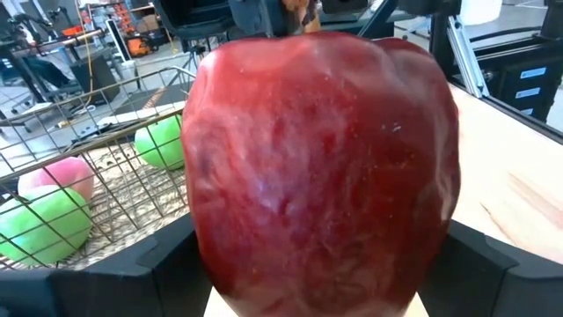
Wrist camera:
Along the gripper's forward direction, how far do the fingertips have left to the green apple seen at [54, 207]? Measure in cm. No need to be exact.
About 15 centimeters.
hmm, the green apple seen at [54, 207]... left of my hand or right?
Left.
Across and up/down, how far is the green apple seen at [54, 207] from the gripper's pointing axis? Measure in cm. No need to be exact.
24 centimeters left and 8 centimeters down.
